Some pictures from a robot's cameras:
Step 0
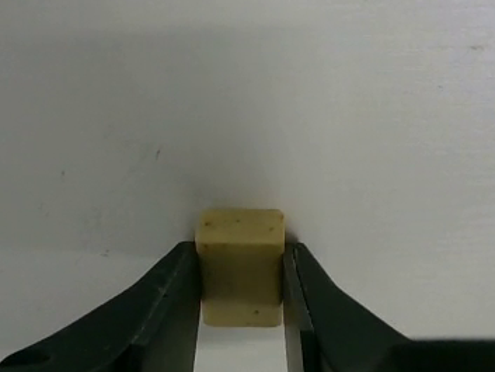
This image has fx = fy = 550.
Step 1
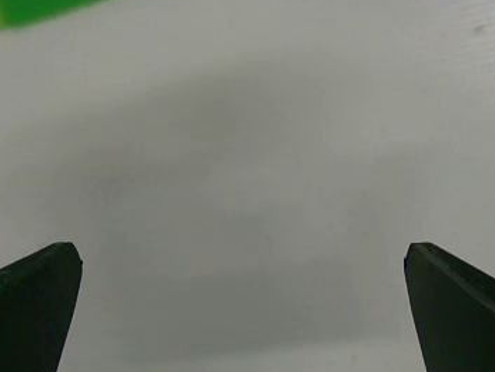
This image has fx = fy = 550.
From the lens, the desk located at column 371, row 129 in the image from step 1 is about 24 cm away.
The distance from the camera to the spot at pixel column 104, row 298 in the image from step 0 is 17 cm.
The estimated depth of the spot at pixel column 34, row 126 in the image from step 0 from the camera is 13 cm.
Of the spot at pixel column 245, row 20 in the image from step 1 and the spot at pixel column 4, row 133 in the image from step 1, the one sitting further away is the spot at pixel column 4, row 133 in the image from step 1.
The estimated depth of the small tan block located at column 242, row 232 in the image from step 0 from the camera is 13 cm.
